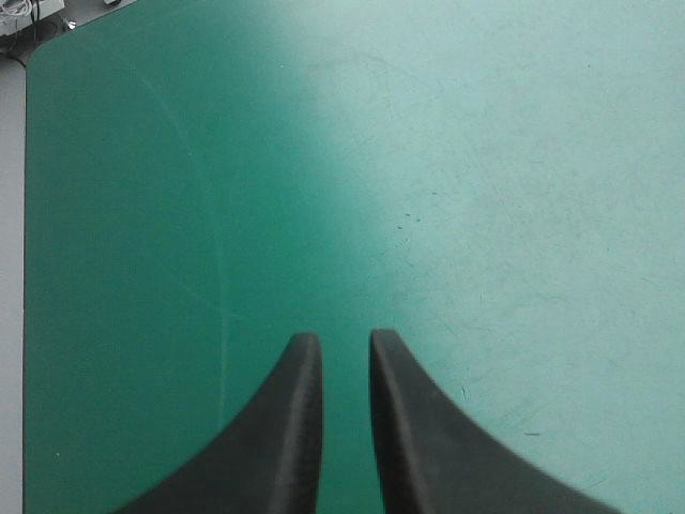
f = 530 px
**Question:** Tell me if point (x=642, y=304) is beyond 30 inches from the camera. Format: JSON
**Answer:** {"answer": false}

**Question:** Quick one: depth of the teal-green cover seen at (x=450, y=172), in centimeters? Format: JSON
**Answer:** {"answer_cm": 45.6}

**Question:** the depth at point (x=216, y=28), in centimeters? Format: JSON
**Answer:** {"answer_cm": 60.8}

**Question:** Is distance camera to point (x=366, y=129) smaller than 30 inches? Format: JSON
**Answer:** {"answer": true}

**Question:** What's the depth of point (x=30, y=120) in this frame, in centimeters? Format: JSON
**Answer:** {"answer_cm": 62.1}

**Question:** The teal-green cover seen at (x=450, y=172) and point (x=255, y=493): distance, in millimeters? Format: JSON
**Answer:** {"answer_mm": 416}

